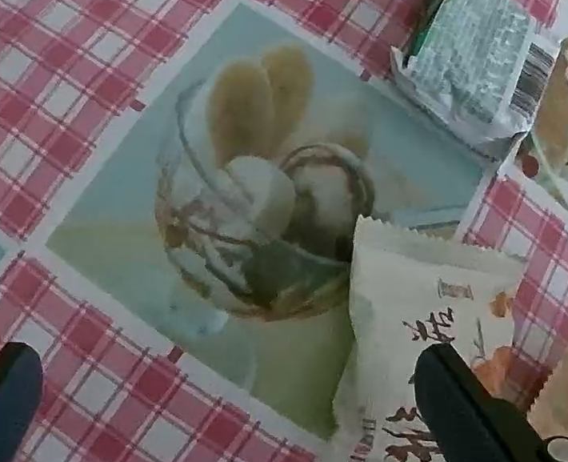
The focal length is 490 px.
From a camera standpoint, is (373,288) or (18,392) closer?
(18,392)

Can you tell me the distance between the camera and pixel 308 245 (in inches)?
6.20

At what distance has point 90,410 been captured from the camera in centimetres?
13.6

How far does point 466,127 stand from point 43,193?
5.74 inches

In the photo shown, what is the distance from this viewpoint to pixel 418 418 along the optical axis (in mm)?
134

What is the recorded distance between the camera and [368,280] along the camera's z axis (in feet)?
0.471

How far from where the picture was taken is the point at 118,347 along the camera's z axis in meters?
0.142

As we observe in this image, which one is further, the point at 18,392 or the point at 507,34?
the point at 507,34

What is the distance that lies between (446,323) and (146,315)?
0.300ft

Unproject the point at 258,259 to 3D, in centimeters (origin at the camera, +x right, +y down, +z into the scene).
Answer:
(-0.8, 0.9, 15.4)

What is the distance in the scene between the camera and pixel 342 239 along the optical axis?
160 millimetres

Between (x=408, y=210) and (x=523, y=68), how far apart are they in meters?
0.068

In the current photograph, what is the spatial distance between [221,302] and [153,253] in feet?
0.085

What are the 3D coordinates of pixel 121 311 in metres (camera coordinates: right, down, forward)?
(-0.050, 0.025, 0.144)

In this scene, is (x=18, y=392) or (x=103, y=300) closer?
(x=18, y=392)

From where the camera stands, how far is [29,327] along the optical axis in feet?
0.452

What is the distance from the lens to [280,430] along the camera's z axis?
0.476ft

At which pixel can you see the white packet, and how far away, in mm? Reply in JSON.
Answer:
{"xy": [411, 335], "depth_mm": 140}
